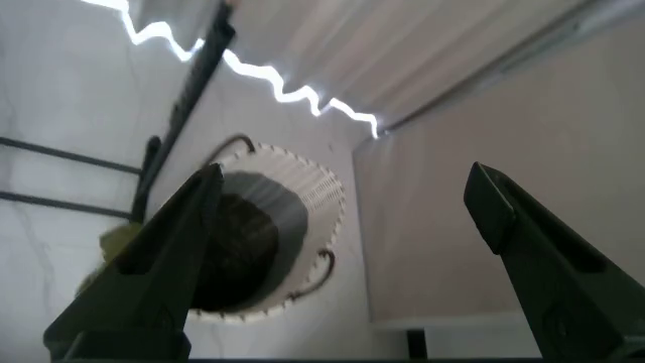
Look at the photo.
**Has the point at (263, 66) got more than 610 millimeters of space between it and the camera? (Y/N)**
Y

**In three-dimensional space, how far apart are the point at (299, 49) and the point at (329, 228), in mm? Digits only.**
782

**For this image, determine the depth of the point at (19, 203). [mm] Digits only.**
802

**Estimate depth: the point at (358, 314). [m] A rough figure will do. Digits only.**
1.28

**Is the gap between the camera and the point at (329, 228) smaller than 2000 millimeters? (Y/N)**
Y

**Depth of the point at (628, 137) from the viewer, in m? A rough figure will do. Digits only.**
0.84

